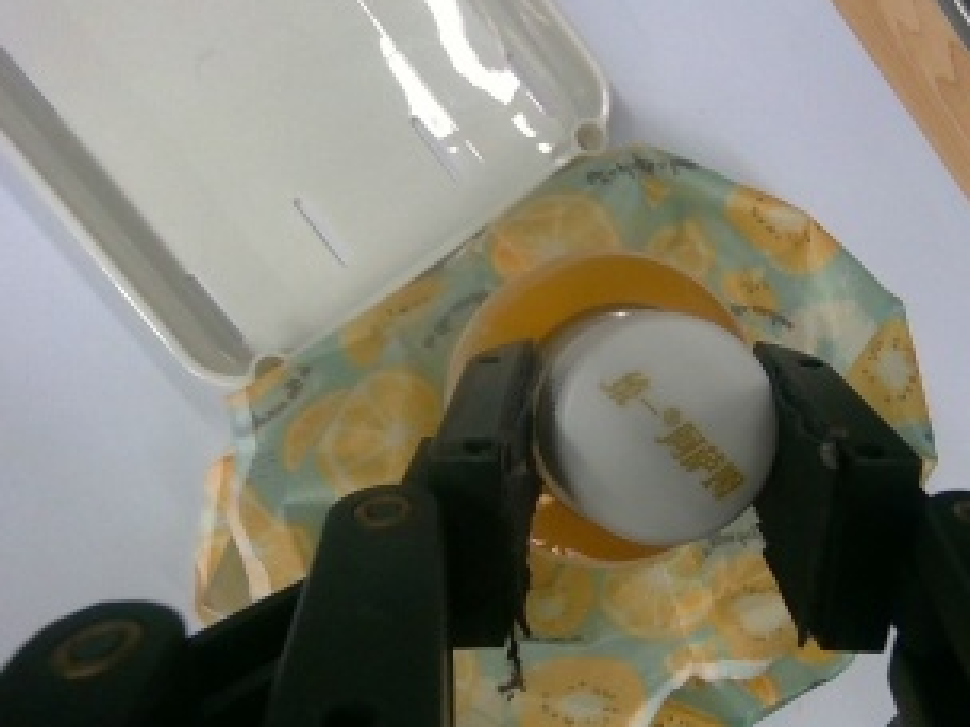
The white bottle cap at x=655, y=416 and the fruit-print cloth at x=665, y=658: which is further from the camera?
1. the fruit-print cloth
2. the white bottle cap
1
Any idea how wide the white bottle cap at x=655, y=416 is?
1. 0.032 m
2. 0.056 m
1
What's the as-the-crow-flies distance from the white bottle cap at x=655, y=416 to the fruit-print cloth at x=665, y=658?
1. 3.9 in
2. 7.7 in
2
